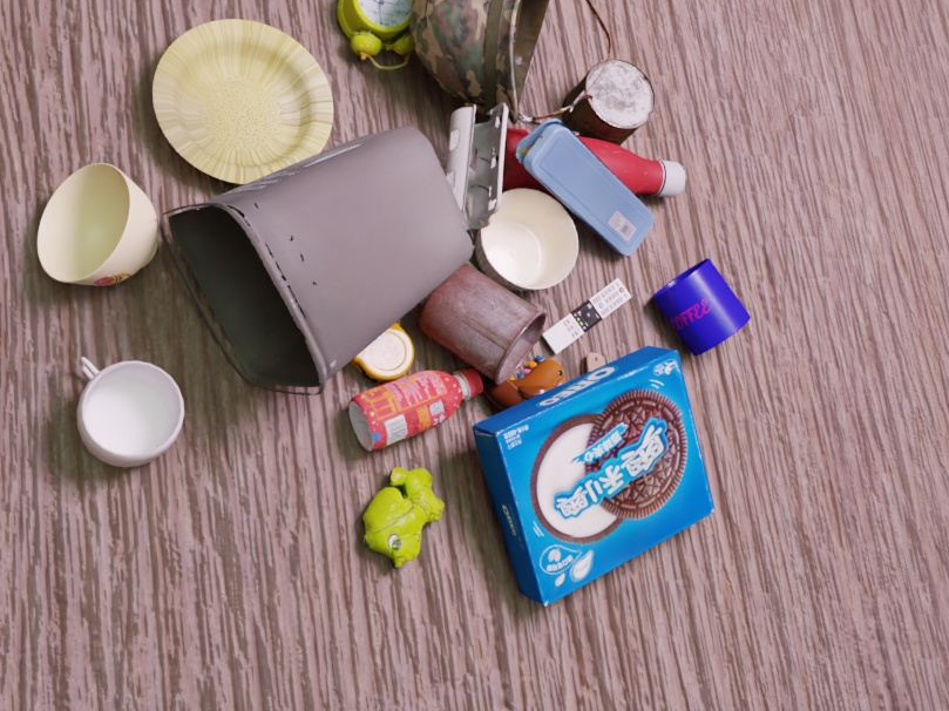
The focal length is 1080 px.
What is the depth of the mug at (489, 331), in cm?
113.9
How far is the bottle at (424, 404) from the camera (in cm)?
110.9
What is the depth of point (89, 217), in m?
0.993
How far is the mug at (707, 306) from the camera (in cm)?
126.4
